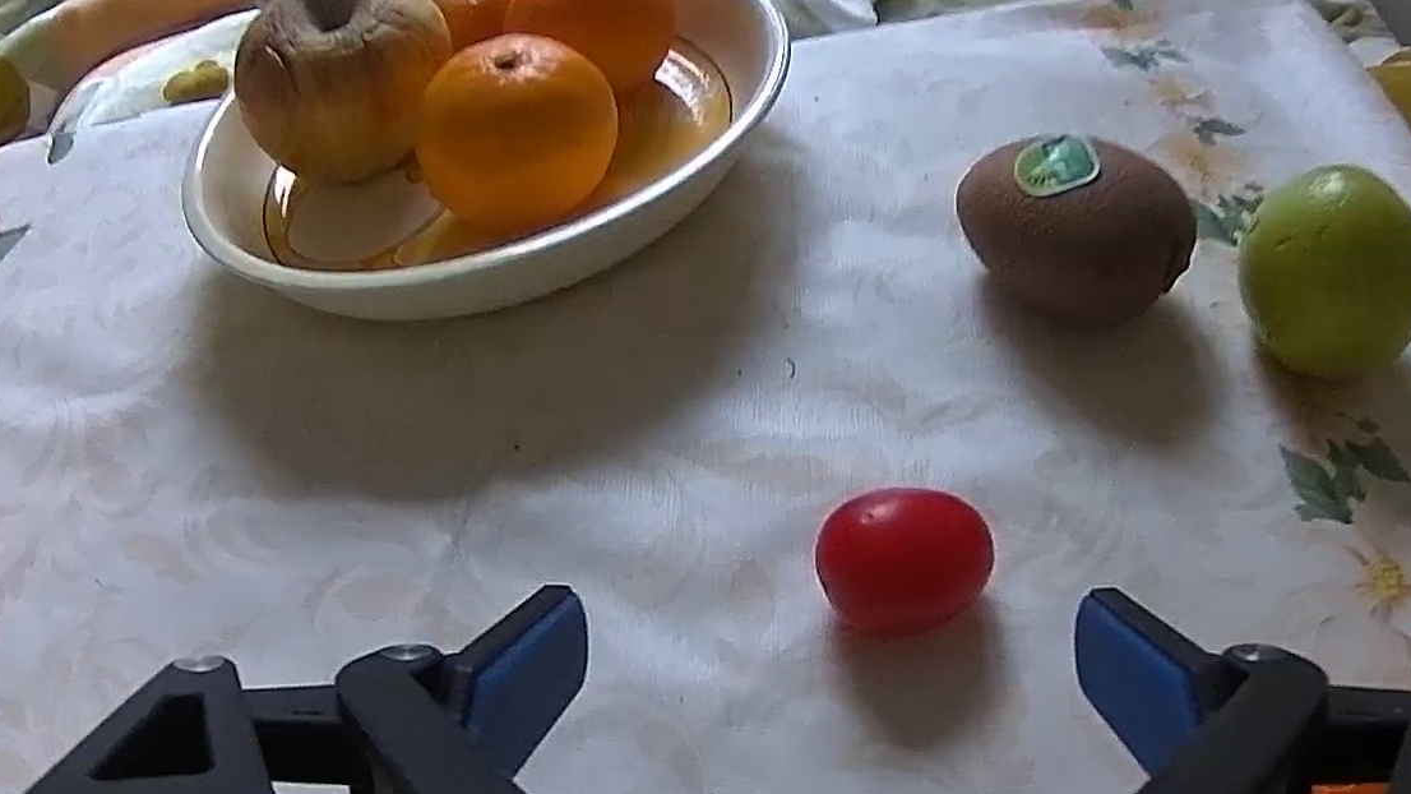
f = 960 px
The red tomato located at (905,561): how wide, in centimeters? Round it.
around 3 cm
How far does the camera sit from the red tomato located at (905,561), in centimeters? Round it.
around 17 cm
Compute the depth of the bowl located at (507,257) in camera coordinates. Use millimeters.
around 207 mm
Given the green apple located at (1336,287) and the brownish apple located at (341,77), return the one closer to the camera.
the green apple
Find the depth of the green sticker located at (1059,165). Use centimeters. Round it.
around 22 cm
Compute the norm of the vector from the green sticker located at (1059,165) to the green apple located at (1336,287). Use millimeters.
around 74 mm
